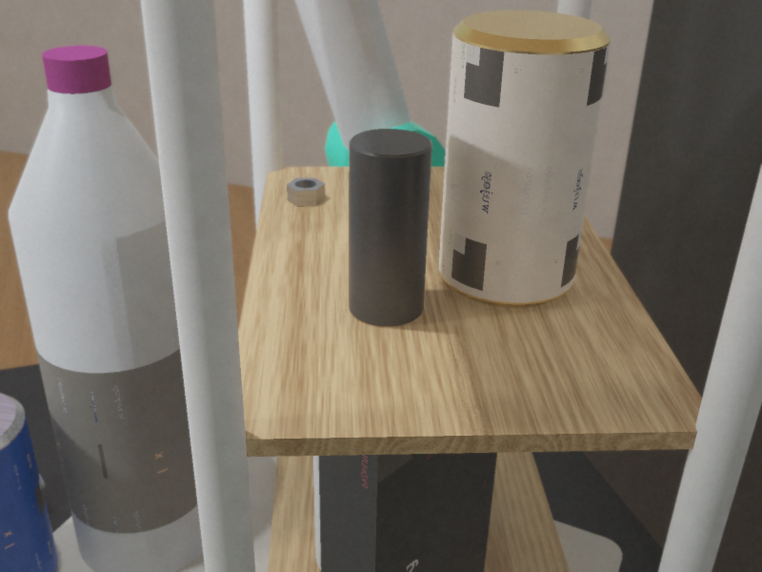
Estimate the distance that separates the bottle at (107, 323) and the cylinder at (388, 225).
Looks like 17.0 cm.
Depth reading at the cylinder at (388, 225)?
Close to 34.8 cm.
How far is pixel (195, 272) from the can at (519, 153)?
Looks like 15.5 cm.
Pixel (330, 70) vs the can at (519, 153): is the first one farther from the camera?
yes
